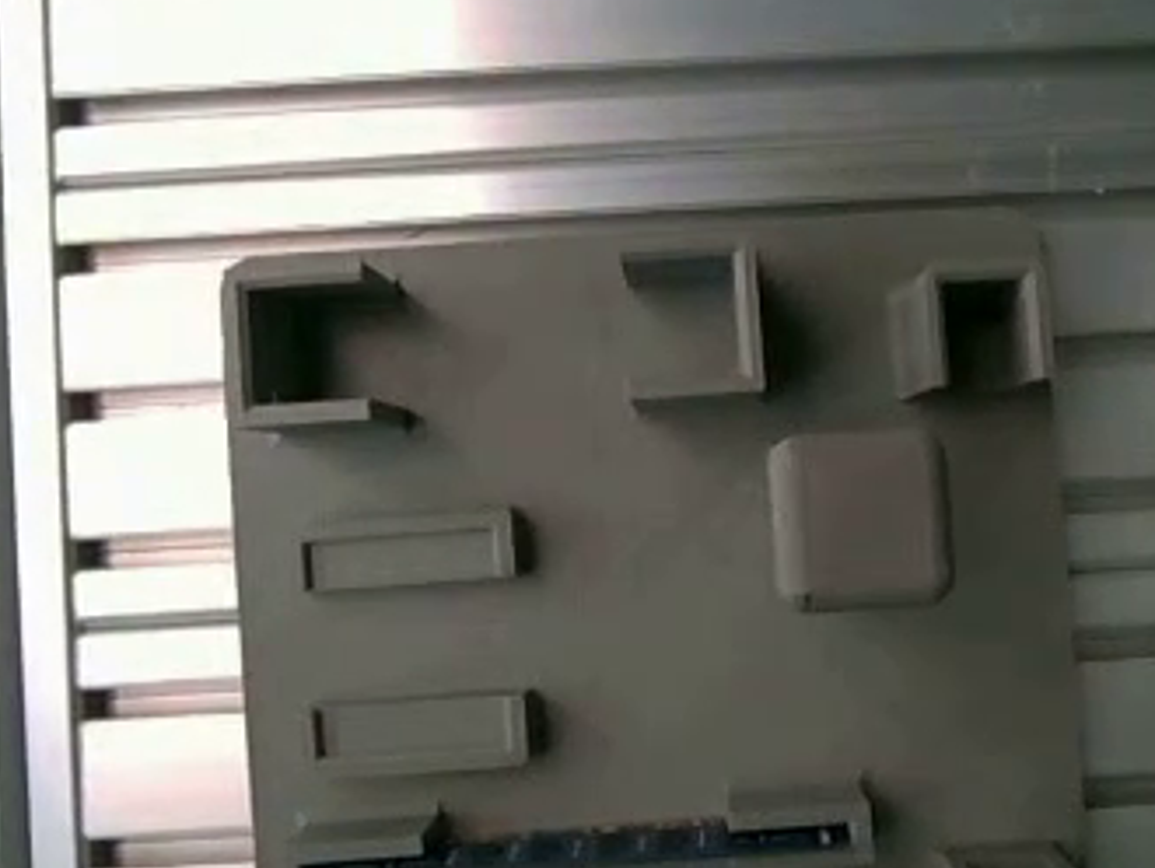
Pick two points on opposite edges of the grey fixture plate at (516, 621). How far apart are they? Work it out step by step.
Actual size ≈ 21.7 cm
Edge pixels: (246, 658), (1070, 605)
Size in pixels = √((1070 - 246)² + (658 - 605)²) = 826 px
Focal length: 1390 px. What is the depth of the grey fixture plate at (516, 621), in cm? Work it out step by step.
Depth = focal length × actual size / size in pixels = 1390 × 21.7 / 826 = 36.5 cm
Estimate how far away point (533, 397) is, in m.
0.365
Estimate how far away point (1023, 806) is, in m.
0.365
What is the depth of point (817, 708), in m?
0.365
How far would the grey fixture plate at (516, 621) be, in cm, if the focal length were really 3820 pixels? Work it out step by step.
Depth = focal length × actual size / size in pixels = 3820 × 21.7 / 826 = 100.4 cm
